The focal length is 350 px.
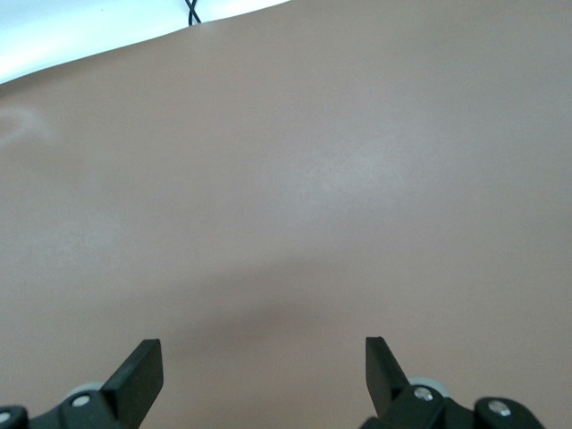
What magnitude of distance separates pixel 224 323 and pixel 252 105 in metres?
0.39

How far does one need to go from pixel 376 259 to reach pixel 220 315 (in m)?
0.30

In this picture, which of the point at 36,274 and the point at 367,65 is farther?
the point at 36,274

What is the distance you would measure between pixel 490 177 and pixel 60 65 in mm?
803

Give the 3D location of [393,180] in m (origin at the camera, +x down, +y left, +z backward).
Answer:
(-0.061, -0.184, -0.602)

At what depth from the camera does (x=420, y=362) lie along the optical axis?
0.60 meters

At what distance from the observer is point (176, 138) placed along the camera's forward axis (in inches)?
24.61

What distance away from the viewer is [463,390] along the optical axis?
23.49 inches

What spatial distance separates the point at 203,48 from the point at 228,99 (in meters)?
0.10

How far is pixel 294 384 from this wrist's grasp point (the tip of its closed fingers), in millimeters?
512

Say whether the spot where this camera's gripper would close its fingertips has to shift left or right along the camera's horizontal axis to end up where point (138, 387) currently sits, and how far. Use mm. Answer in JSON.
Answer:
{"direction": "left", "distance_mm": 44}

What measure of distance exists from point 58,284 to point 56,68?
40.4 centimetres

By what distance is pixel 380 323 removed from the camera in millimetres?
605

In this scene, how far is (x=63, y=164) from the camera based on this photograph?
25.16 inches

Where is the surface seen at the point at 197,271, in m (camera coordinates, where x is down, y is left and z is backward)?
(0.100, 0.165, -0.625)

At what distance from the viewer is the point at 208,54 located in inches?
24.42

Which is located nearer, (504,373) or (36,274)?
(504,373)

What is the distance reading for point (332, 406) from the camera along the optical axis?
611 mm

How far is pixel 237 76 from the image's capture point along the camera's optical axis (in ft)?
2.02

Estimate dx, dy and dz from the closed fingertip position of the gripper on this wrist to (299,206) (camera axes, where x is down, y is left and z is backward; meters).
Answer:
(-0.076, -0.031, -0.449)

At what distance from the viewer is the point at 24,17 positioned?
0.62m

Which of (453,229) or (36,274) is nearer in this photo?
(453,229)

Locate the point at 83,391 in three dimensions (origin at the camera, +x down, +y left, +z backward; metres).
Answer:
(0.058, 0.067, -0.112)

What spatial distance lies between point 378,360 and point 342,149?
51.3 cm

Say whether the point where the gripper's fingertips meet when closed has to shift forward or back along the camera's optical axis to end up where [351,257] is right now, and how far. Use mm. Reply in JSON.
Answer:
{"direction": "forward", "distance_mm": 444}
